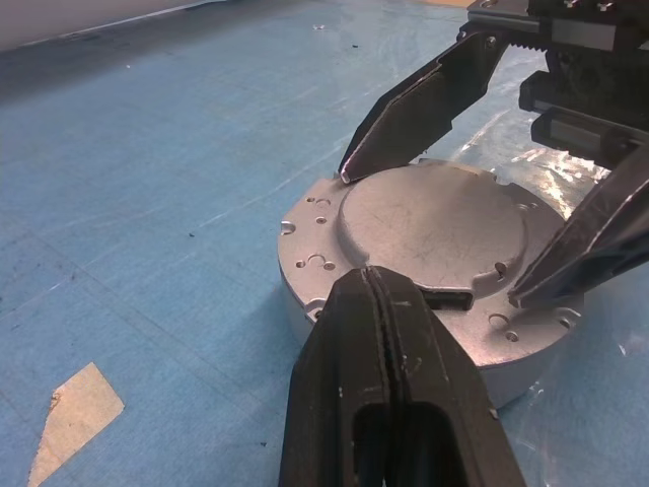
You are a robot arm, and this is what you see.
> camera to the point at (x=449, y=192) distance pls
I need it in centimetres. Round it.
about 13 centimetres
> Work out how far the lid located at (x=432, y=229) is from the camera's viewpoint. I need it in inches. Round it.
about 4 inches
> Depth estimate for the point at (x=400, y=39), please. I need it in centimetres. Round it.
about 41 centimetres
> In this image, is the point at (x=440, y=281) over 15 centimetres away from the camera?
no
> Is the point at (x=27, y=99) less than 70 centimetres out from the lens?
yes
